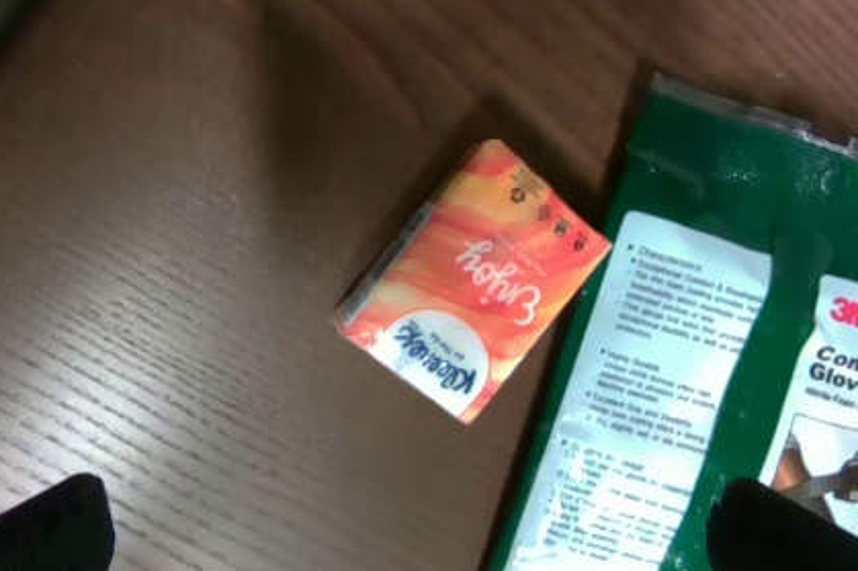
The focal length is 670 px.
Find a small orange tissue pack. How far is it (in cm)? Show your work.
Location: (465, 289)
Edge pixels: (398, 373), (551, 188)
Size in pixels = √((551 − 398)² + (373 − 188)²) = 240 px
Real size ≈ 7.3 cm
Distance = focal length × real size / size in pixels = 670 × 7.3 / 240 = 20.4 cm
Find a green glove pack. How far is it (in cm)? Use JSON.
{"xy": [770, 330], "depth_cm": 21.8}
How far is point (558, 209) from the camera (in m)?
0.204
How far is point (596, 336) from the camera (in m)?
0.221
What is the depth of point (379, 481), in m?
0.237
